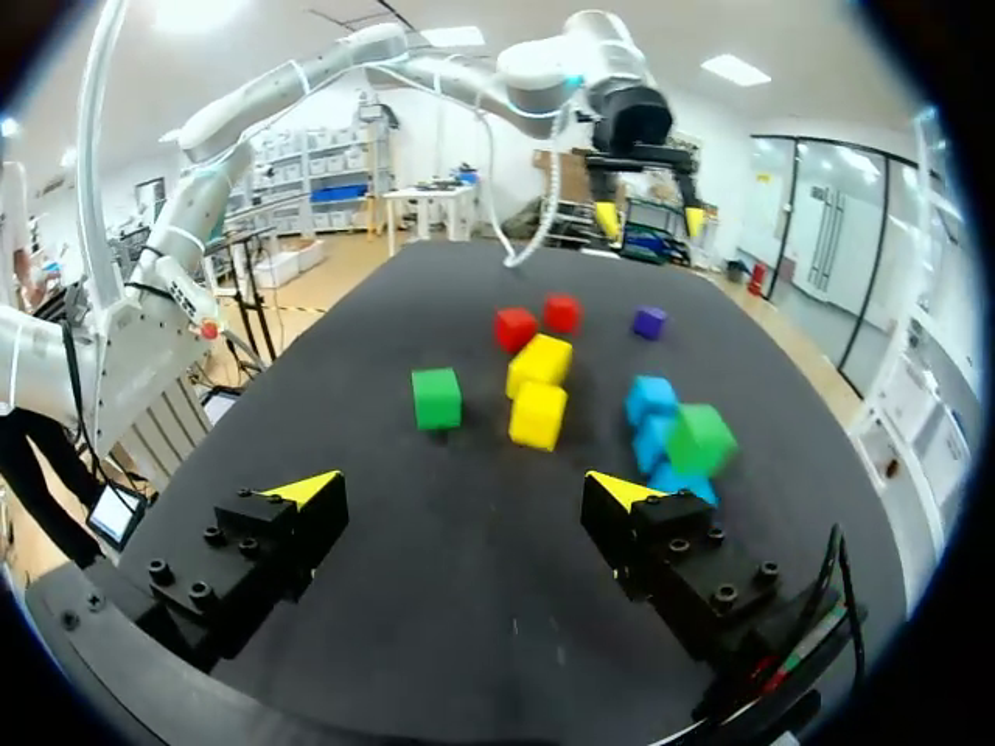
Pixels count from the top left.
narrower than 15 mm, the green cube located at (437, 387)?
no
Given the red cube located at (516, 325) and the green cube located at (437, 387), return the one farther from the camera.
In this photo, of the red cube located at (516, 325) and the green cube located at (437, 387), the more distant one is the red cube.
